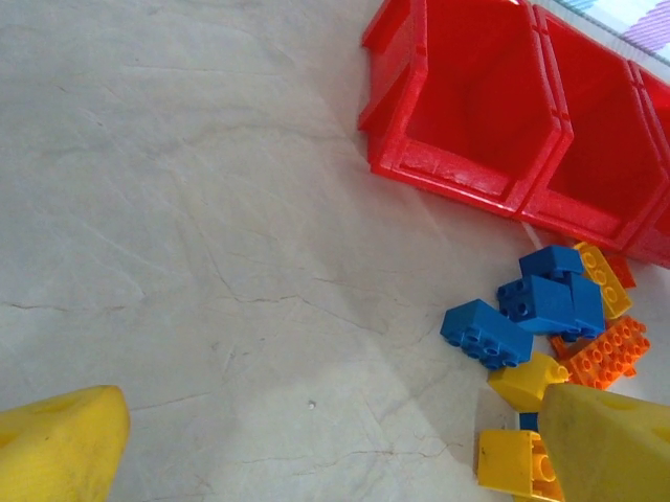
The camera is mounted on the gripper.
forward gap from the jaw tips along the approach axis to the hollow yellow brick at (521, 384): 12.9 centimeters
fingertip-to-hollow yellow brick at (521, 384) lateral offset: right by 12.2 centimeters
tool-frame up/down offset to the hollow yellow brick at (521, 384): down by 11.7 centimeters
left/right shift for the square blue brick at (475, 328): right by 8.9 centimeters
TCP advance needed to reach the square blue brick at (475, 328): 13.6 centimeters
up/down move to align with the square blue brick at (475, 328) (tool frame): down by 7.9 centimeters
